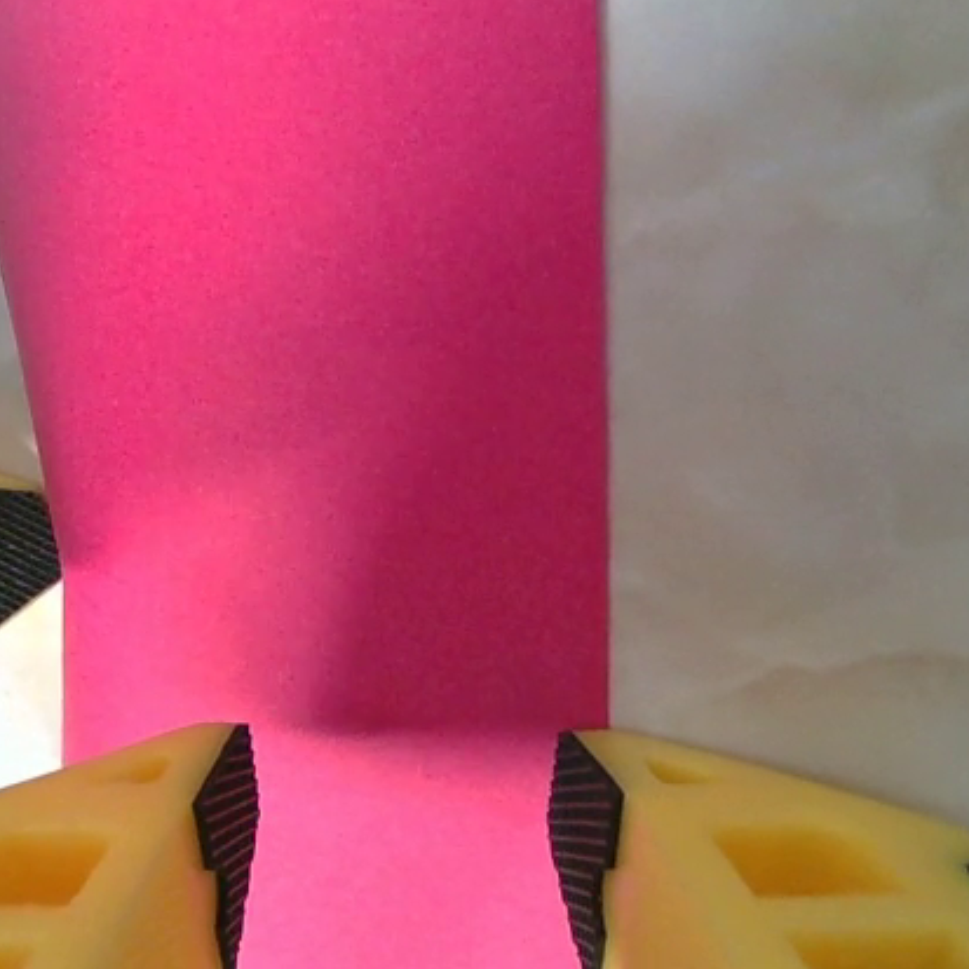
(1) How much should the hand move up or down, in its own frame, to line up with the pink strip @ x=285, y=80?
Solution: up 6.3 centimeters
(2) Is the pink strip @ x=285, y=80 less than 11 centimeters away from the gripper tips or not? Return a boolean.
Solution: true
